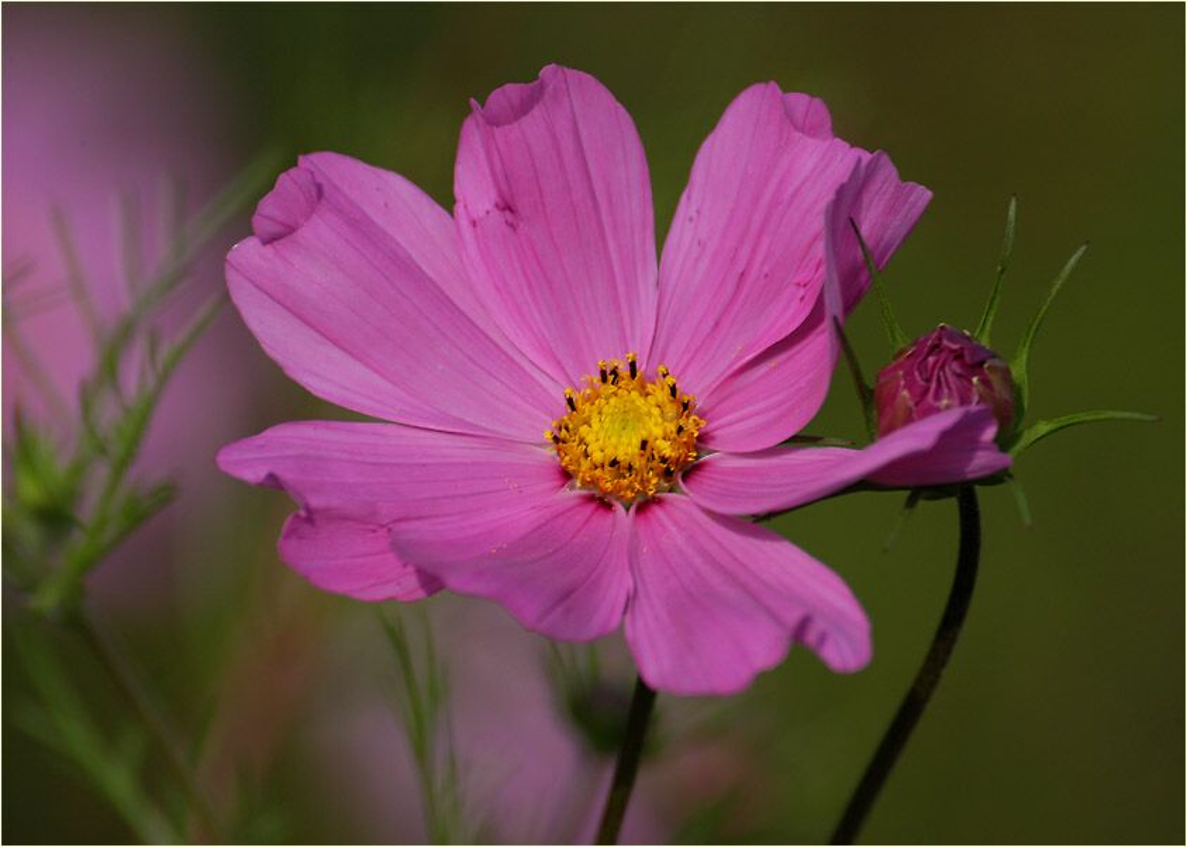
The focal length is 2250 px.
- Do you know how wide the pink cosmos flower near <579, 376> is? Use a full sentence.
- To grasp the pink cosmos flower near <579, 376>, the gripper must open about 72 millimetres.
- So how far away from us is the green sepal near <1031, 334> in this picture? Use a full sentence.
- The estimated depth of the green sepal near <1031, 334> from the camera is 193 millimetres.
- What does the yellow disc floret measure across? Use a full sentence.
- The yellow disc floret measures 14 millimetres across.
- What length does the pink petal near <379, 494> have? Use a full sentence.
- The real-world length of the pink petal near <379, 494> comes to approximately 31 millimetres.
